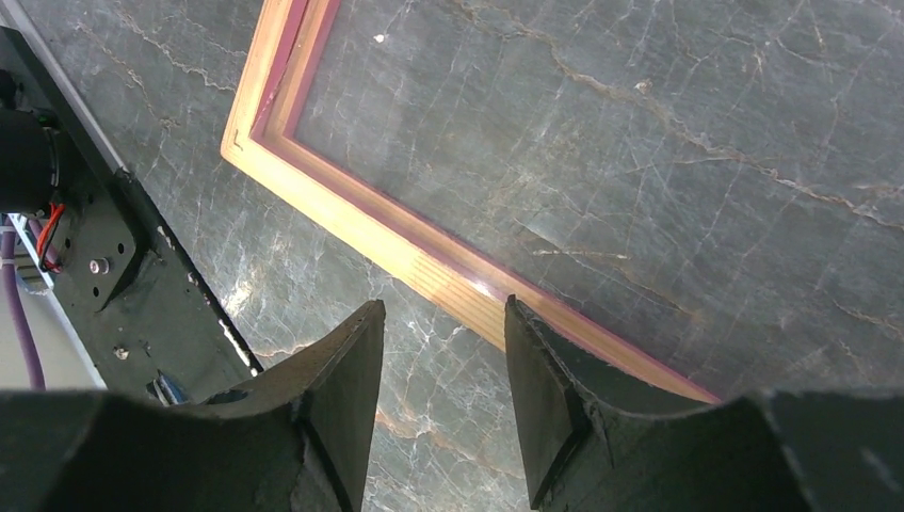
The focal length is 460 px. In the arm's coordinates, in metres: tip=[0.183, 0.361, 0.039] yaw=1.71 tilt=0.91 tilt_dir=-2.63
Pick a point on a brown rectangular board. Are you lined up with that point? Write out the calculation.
Brown rectangular board: pixel (459, 280)
Going straight down, the gripper lands at: (471, 299)
Gap right in the image: about -0.004 m
Gap up in the image: about 0.007 m
Image right, in the arm's axes = (cos(yaw), sin(yaw)) = (cos(1.71), sin(1.71)) = (-0.139, 0.990)
Image up, in the arm's axes = (-sin(yaw), cos(yaw)) = (-0.990, -0.139)
Move = gap right * image right + gap up * image up = -0.004 * (-0.139, 0.990) + 0.007 * (-0.990, -0.139) = (-0.006, -0.005) m
New position = tip + move = (0.183, 0.361) + (-0.006, -0.005) = (0.177, 0.356) m
Distance to move = sqrt((-0.006)^2 + (-0.005)^2) = 0.008 m
Lined up (within 0.02 m)? 0.008 < 0.02, so yes
